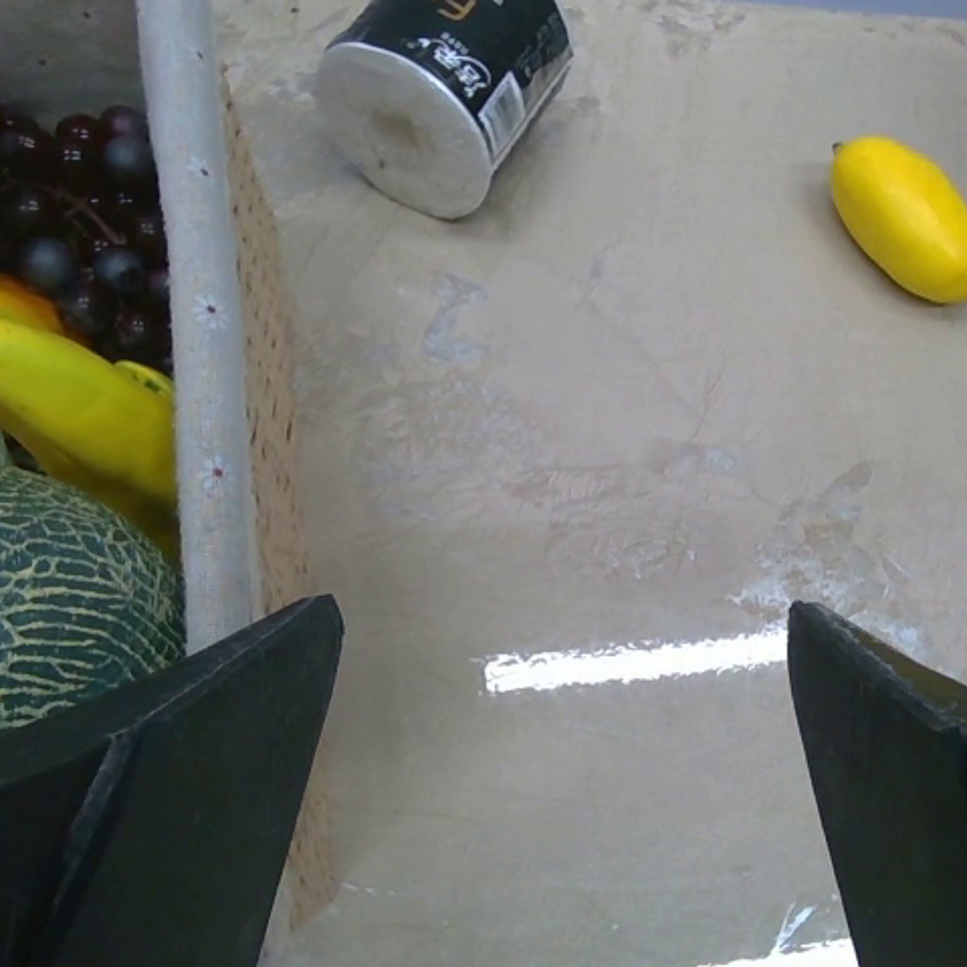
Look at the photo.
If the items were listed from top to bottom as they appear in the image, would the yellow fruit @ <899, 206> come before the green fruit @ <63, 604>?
yes
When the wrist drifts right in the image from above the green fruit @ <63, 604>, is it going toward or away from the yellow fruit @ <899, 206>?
toward
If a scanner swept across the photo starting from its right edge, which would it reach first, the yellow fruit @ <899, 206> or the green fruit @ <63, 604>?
the yellow fruit
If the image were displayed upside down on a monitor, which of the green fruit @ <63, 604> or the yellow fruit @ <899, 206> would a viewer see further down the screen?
the yellow fruit
